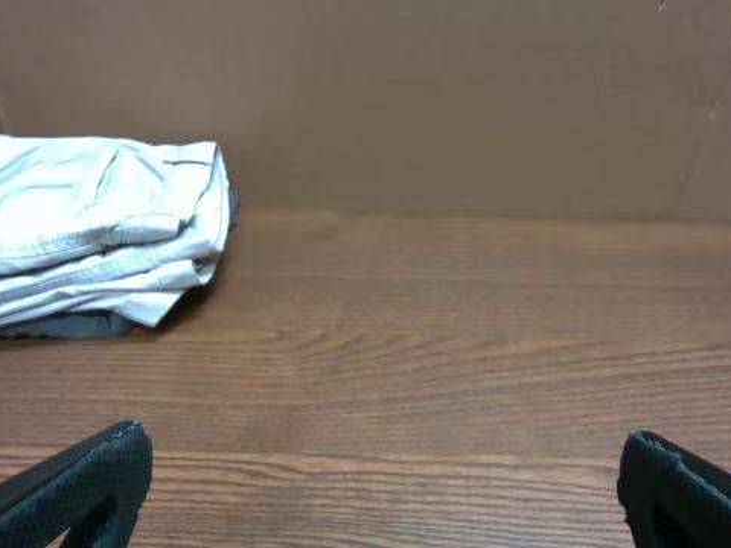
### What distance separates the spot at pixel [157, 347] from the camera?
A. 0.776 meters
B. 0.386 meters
B

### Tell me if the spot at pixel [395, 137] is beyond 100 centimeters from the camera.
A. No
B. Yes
A

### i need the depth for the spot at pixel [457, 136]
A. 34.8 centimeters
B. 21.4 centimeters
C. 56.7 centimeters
C

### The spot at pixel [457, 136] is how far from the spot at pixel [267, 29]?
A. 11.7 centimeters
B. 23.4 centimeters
B

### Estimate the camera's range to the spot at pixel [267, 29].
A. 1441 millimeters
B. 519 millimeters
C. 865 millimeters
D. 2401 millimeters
B

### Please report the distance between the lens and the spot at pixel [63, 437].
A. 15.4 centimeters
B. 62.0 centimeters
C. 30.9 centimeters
C

